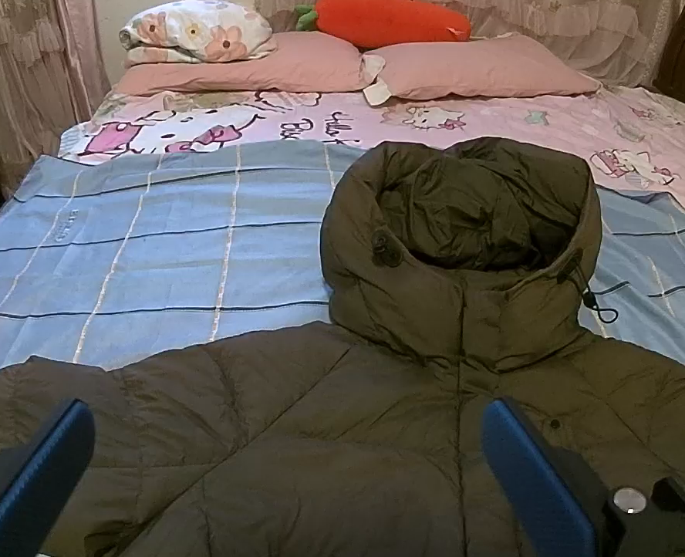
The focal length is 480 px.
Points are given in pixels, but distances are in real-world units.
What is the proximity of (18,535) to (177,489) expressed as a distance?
30.7cm

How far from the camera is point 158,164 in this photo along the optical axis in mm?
802

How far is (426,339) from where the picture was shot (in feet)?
1.484

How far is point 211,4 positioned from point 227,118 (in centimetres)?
40.8

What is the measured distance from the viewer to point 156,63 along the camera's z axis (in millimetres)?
1108

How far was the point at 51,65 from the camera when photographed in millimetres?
1265

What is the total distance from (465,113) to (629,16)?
3.152ft

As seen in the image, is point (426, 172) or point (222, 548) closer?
point (222, 548)

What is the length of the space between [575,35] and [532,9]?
0.594ft

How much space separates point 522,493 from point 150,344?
46.6 cm

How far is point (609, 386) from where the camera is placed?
1.425ft

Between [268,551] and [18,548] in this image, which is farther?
[268,551]

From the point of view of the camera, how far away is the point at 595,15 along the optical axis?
1.297 meters

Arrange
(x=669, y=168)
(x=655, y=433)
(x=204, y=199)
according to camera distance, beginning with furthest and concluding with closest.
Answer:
(x=669, y=168)
(x=204, y=199)
(x=655, y=433)

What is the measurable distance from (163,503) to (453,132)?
879 mm

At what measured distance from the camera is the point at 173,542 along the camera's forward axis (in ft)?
0.979

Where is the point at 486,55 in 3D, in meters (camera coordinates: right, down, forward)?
(0.414, -0.611, 1.175)

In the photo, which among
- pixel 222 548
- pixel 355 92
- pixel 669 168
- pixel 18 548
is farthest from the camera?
pixel 355 92

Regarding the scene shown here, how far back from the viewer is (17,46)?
1.194 metres

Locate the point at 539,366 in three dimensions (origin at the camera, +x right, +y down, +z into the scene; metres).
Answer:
(0.204, 0.090, 0.455)

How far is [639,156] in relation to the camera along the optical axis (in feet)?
3.000

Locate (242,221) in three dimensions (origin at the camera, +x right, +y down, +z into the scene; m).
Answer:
(-0.143, -0.083, 0.669)
